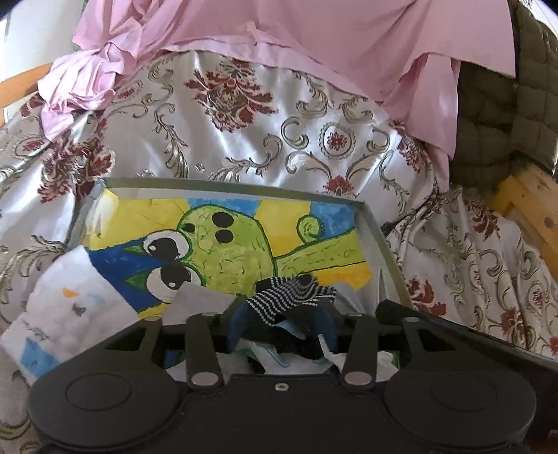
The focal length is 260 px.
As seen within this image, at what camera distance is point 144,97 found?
33.4 centimetres

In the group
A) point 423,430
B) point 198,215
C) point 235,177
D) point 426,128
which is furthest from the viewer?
point 426,128

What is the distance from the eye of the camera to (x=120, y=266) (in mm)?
225

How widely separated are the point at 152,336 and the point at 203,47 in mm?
534

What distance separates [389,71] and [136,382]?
83.8 cm

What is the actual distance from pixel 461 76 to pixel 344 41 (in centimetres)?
34.6

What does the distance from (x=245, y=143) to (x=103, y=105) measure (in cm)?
29.0

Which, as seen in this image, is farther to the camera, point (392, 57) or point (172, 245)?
point (392, 57)

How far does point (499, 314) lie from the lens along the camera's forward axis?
0.30m

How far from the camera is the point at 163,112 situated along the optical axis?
0.32 metres

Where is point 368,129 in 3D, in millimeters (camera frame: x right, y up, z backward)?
(149, 195, -408)

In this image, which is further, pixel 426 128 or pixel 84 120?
pixel 426 128

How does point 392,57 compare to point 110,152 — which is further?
point 392,57

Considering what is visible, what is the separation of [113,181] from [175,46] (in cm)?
37.3

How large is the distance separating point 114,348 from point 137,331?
0.49 inches

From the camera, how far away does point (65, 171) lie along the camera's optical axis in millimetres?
231

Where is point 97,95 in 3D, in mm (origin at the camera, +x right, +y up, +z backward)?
(-349, 274, -341)

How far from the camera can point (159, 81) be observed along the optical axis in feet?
1.18

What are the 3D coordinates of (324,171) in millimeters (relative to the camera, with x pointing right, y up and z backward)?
(62, 103, -372)

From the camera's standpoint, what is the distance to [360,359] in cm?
6.8

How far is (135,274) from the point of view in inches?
8.91

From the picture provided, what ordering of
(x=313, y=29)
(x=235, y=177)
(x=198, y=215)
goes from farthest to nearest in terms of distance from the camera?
(x=313, y=29) > (x=235, y=177) > (x=198, y=215)

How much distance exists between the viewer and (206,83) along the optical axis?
0.37 m
